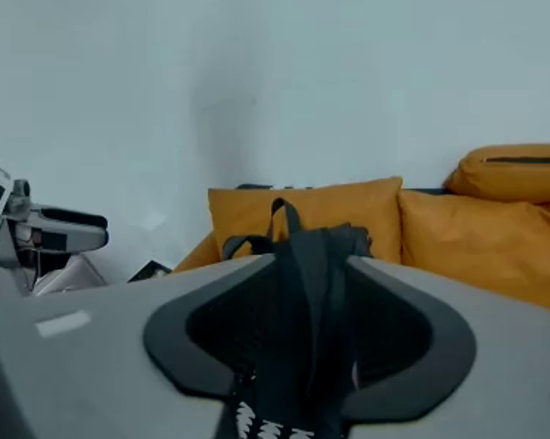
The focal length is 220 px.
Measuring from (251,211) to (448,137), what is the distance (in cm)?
53.6

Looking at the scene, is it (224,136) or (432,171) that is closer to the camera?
(432,171)

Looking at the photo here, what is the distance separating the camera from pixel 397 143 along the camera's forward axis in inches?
18.45

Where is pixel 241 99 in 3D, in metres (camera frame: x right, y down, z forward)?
(-0.111, -0.345, 0.593)

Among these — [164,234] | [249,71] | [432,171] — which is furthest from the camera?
[164,234]

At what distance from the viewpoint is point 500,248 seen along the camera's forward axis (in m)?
0.310

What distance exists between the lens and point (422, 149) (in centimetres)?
44.7

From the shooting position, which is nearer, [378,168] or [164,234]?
[378,168]

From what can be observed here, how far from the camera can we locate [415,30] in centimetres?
29.1

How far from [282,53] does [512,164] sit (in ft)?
1.910

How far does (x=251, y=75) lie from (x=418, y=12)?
1.488ft

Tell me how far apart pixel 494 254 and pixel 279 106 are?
24.32 inches

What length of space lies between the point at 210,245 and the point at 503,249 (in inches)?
30.67

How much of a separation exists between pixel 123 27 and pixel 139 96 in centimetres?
30.2

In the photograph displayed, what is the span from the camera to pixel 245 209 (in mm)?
616

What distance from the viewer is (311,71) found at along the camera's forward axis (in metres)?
0.455

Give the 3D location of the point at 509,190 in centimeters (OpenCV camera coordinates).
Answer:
(44.8, -2.3, 29.2)

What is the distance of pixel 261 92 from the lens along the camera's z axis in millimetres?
551

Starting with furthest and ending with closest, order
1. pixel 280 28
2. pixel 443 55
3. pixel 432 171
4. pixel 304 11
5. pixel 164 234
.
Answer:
pixel 164 234
pixel 432 171
pixel 280 28
pixel 304 11
pixel 443 55

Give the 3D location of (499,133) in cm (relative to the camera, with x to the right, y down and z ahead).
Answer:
(51.6, -16.7, 33.1)

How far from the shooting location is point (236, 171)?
0.774 meters

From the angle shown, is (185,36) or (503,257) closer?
(503,257)

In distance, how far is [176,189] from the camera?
1.026m
